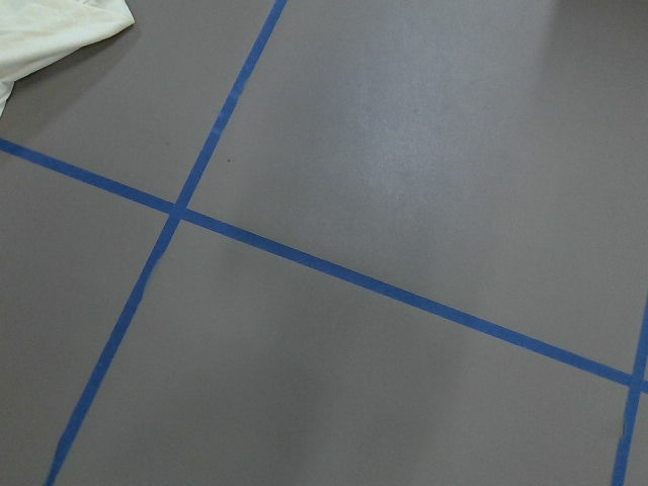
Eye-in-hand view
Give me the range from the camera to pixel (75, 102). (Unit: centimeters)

40.3 centimetres

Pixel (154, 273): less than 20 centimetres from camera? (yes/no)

No

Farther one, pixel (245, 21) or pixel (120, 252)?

Pixel (245, 21)

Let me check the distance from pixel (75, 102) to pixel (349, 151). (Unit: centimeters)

24.0 centimetres

